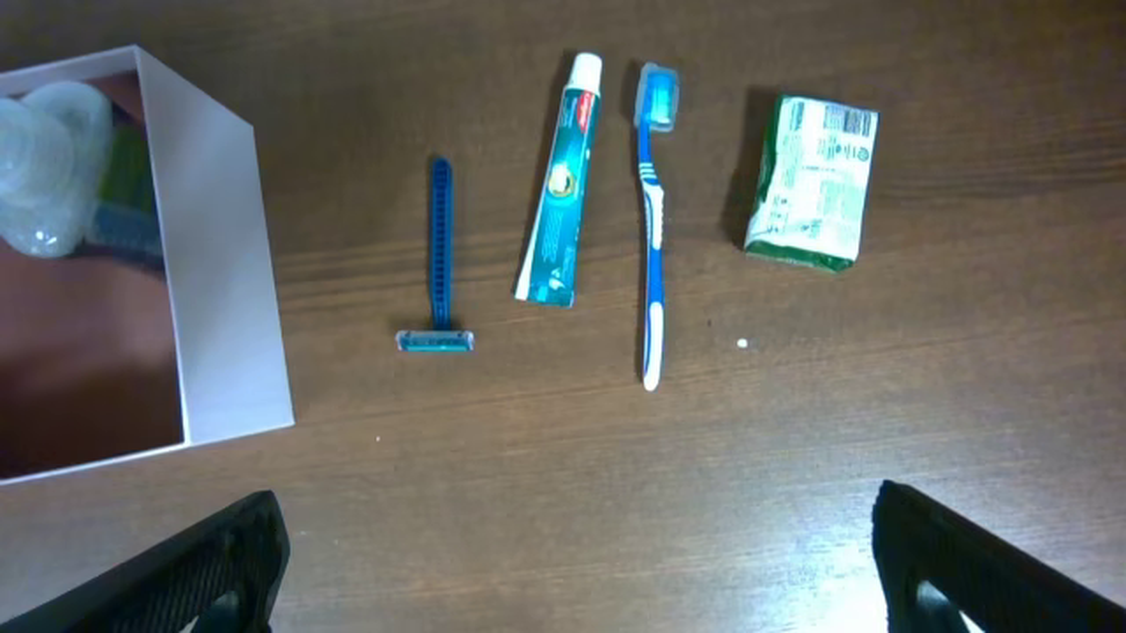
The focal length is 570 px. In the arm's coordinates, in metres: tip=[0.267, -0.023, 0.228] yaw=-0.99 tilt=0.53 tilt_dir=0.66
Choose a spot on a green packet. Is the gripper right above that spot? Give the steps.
Green packet: pixel (803, 231)
Going straight down, the gripper lands at: (579, 416)
Offset right in the image: about 0.119 m
Offset up in the image: about 0.100 m
Image right, in the arm's axes = (cos(yaw), sin(yaw)) = (cos(-0.99), sin(-0.99)) = (0.549, -0.836)
Image up, in the arm's axes = (-sin(yaw), cos(yaw)) = (0.836, 0.549)
Move = offset right * image right + offset up * image up = 0.119 * (0.549, -0.836) + 0.100 * (0.836, 0.549) = (0.149, -0.045) m
Goal = tip + move = (0.267, -0.023) + (0.149, -0.045) = (0.416, -0.068) m
Distance to move = sqrt(0.149^2 + (-0.045)^2) = 0.156 m
Lined up (within 0.02 m)? 0.156 >= 0.02, so no
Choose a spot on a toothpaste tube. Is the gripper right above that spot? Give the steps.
Toothpaste tube: pixel (546, 282)
Going straight down, the gripper lands at: (579, 416)
Offset right in the image: about -0.020 m
Offset up in the image: about 0.078 m
Image right, in the arm's axes = (cos(yaw), sin(yaw)) = (cos(-0.99), sin(-0.99)) = (0.549, -0.836)
Image up, in the arm's axes = (-sin(yaw), cos(yaw)) = (0.836, 0.549)
Move = offset right * image right + offset up * image up = -0.020 * (0.549, -0.836) + 0.078 * (0.836, 0.549) = (0.054, 0.060) m
Goal = tip + move = (0.267, -0.023) + (0.054, 0.060) = (0.321, 0.037) m
Distance to move = sqrt(0.054^2 + 0.060^2) = 0.081 m
Lined up (within 0.02 m)? 0.081 >= 0.02, so no
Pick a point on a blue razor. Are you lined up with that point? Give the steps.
Blue razor: pixel (447, 340)
Going straight down, the gripper lands at: (579, 416)
Offset right in the image: about -0.075 m
Offset up in the image: about 0.044 m
Image right, in the arm's axes = (cos(yaw), sin(yaw)) = (cos(-0.99), sin(-0.99)) = (0.549, -0.836)
Image up, in the arm's axes = (-sin(yaw), cos(yaw)) = (0.836, 0.549)
Move = offset right * image right + offset up * image up = -0.075 * (0.549, -0.836) + 0.044 * (0.836, 0.549) = (-0.004, 0.087) m
Goal = tip + move = (0.267, -0.023) + (-0.004, 0.087) = (0.263, 0.064) m
Distance to move = sqrt((-0.004)^2 + 0.087^2) = 0.087 m
Lined up (within 0.02 m)? 0.087 >= 0.02, so no
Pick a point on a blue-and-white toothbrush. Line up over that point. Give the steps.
Blue-and-white toothbrush: pixel (658, 87)
Going straight down, the gripper lands at: (579, 416)
Offset right in the image: about 0.045 m
Offset up in the image: about 0.191 m
Image right, in the arm's axes = (cos(yaw), sin(yaw)) = (cos(-0.99), sin(-0.99)) = (0.549, -0.836)
Image up, in the arm's axes = (-sin(yaw), cos(yaw)) = (0.836, 0.549)
Move = offset right * image right + offset up * image up = 0.045 * (0.549, -0.836) + 0.191 * (0.836, 0.549) = (0.184, 0.067) m
Goal = tip + move = (0.267, -0.023) + (0.184, 0.067) = (0.451, 0.044) m
Distance to move = sqrt(0.184^2 + 0.067^2) = 0.196 m
Lined up to begin with (within 0.02 m)? 0.196 >= 0.02, so no
